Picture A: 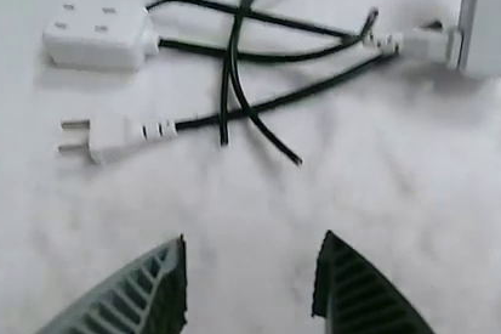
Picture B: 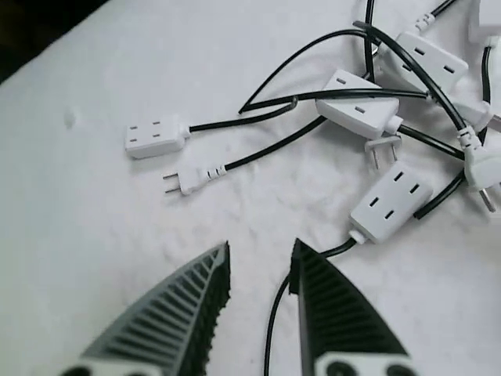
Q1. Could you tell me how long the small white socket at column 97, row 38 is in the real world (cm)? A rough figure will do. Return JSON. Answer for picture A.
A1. {"value_cm": 6}

